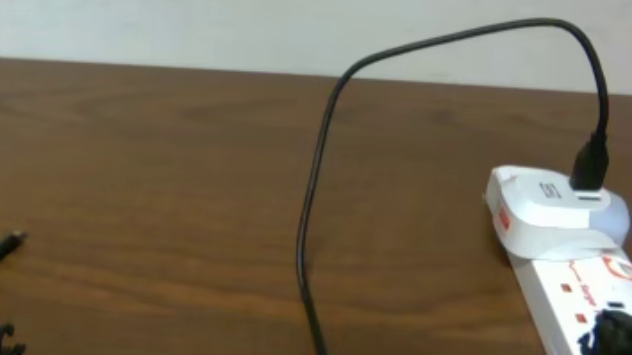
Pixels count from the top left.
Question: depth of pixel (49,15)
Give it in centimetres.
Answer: 58.2

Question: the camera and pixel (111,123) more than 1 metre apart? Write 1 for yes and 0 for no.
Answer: 0

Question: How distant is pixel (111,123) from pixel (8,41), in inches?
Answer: 8.1

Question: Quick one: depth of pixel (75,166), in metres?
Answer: 0.442

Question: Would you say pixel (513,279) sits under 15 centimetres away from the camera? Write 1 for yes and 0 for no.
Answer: 0

